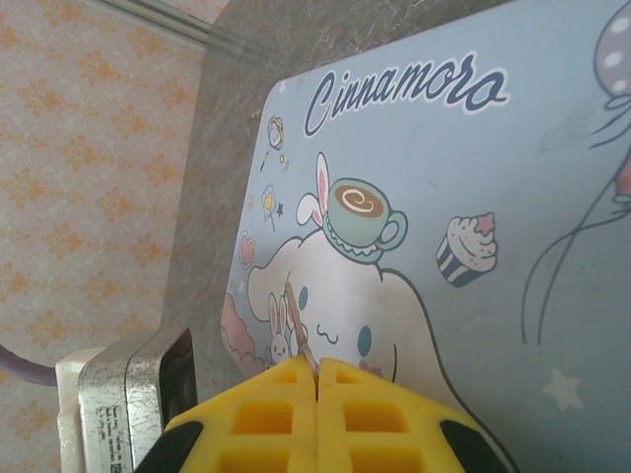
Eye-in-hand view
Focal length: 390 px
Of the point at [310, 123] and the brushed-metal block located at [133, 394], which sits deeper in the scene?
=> point at [310, 123]
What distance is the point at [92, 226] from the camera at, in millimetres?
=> 628
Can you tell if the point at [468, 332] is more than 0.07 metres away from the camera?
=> Yes
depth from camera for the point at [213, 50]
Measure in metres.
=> 0.606
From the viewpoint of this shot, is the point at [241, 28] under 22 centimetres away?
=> No
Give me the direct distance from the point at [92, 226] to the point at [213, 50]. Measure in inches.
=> 13.6
